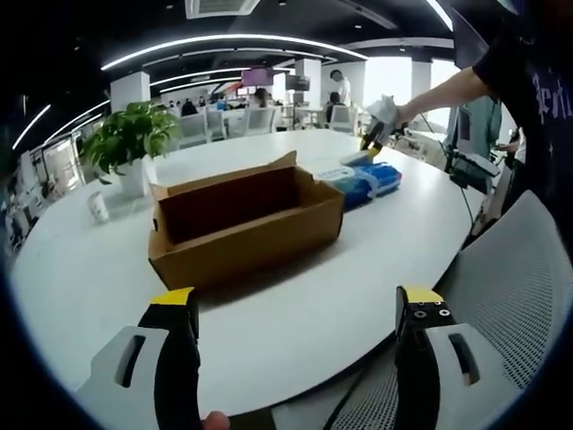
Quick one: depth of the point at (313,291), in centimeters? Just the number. 24.4
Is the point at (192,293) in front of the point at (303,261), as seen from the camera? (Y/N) Y
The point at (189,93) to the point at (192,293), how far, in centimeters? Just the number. 758.4
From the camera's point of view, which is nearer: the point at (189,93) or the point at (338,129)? point at (338,129)
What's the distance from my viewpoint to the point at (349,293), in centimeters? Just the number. 23.8
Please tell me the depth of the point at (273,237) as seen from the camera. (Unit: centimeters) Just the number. 24.7
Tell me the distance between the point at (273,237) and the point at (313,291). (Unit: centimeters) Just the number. 9.4
